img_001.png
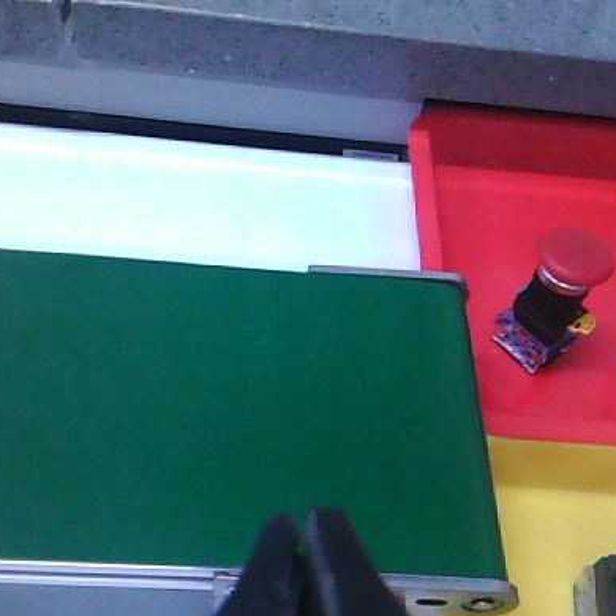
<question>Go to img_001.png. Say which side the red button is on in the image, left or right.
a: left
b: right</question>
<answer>b</answer>
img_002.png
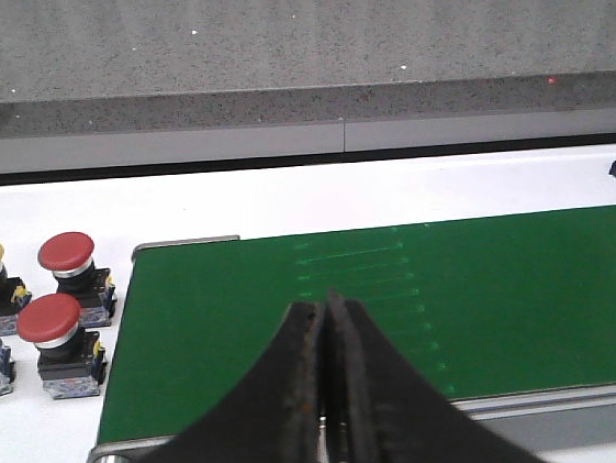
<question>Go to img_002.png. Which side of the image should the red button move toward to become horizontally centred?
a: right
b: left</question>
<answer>a</answer>
